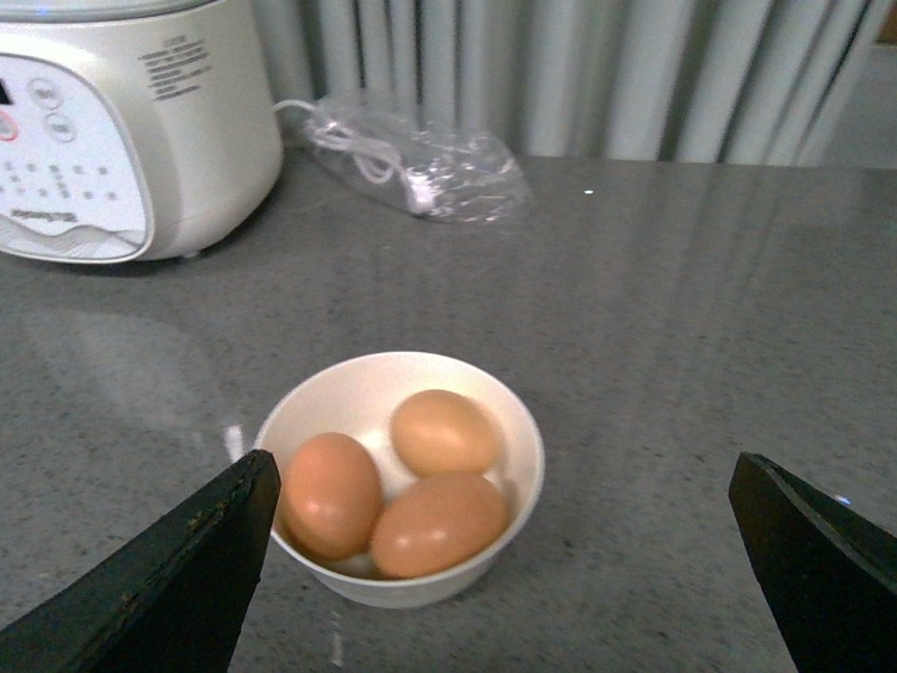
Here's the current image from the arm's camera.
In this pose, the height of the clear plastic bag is six centimetres.
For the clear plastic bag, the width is nine centimetres.
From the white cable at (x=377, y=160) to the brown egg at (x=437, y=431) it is thirty-six centimetres.
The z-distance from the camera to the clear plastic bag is forty-eight centimetres.
